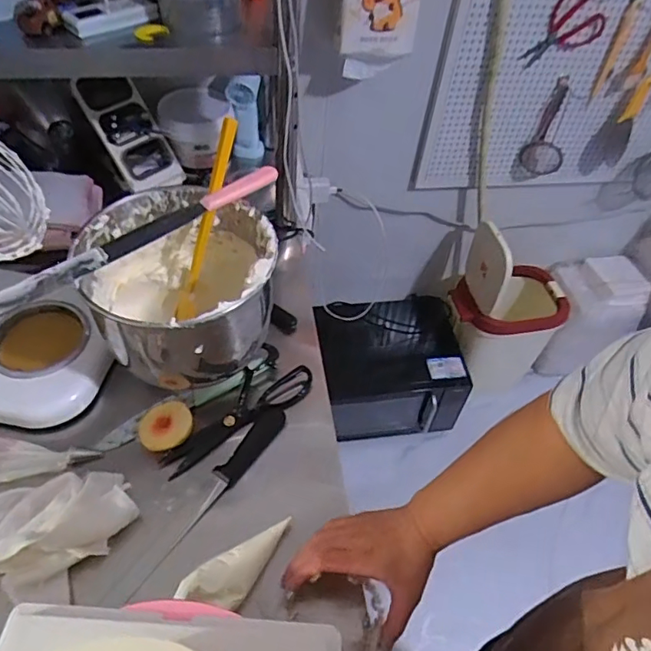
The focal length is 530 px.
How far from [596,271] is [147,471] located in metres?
1.280

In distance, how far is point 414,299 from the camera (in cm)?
148.7

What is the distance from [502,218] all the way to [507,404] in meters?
0.620

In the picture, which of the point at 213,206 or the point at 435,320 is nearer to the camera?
the point at 213,206

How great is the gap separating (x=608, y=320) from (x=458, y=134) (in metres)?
0.658

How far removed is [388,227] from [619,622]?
3.647ft

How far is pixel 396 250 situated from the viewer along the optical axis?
1373mm

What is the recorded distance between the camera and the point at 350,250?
1348 mm

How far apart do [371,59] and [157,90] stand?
39.0 cm

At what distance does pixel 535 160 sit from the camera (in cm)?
117.6

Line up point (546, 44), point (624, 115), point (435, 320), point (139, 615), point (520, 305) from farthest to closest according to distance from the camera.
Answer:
point (435, 320)
point (520, 305)
point (624, 115)
point (546, 44)
point (139, 615)

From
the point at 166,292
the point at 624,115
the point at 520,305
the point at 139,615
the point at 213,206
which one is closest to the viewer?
the point at 139,615

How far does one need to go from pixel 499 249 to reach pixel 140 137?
31.56 inches

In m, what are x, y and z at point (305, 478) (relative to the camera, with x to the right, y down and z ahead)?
(-0.025, 0.191, 0.663)

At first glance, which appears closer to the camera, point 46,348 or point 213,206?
point 213,206

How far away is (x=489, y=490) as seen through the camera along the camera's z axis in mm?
490

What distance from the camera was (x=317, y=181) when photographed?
40.03 inches

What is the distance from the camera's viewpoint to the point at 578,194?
1.290 meters

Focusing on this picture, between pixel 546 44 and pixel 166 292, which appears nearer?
pixel 166 292

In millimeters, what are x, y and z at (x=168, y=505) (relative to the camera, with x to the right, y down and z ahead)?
(-186, 213, 630)

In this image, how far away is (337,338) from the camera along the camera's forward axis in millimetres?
1330

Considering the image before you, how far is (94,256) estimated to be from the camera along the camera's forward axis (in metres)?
0.588

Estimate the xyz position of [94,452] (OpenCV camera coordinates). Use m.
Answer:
(-0.283, 0.156, 0.653)
